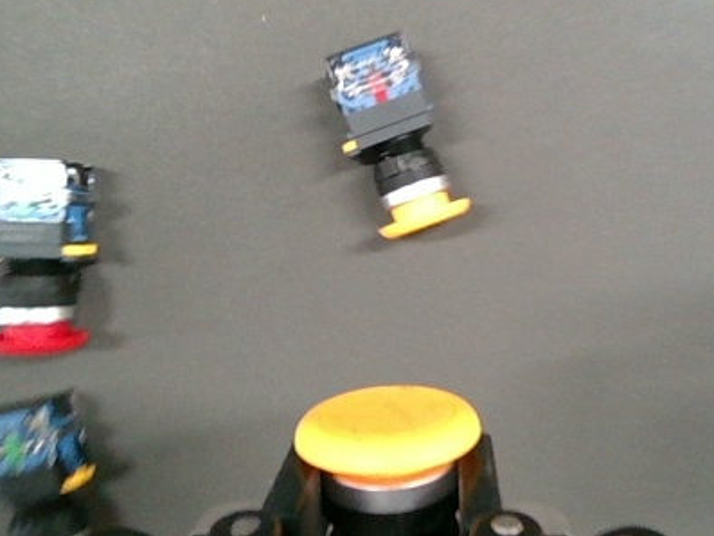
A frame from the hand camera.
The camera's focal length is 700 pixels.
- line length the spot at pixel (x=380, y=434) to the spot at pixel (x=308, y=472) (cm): 1.8
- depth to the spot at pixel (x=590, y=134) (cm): 30.0
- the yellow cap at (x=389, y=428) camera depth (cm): 14.2
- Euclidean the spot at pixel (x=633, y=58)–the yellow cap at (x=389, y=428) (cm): 23.0
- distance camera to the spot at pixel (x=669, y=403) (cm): 31.4
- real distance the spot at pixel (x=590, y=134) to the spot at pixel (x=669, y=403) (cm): 13.1
